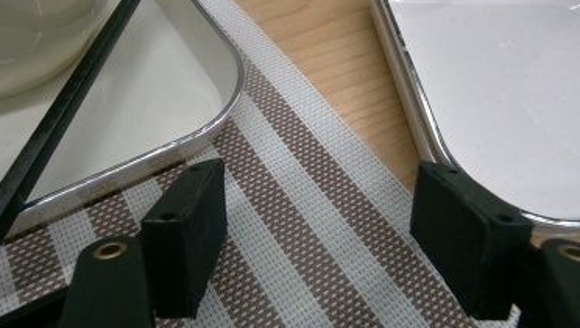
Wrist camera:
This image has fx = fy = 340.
the depth at pixel (244, 39)?
Options: 70 mm | 153 mm
Answer:
153 mm
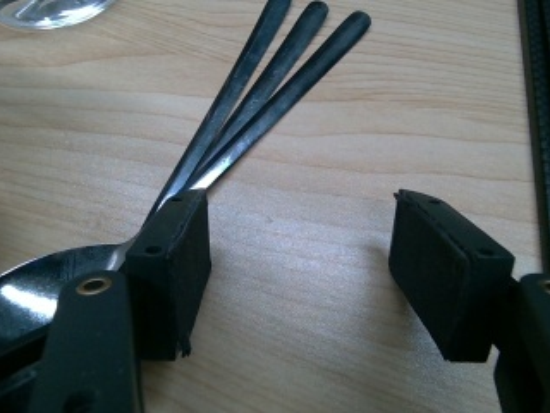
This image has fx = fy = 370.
the depth at pixel (403, 61)?
Options: 150 mm | 87 mm
Answer:
150 mm
